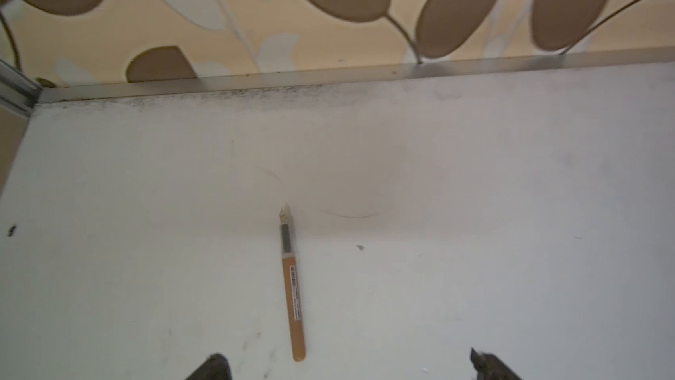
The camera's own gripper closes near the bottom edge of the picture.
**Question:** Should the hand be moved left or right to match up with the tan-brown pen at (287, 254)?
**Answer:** Left!

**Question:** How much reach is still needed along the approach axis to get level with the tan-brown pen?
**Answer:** Something like 5.7 in.

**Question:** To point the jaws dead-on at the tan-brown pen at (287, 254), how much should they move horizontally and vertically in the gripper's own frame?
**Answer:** The gripper should go 2.3 in left and 2.0 in down.

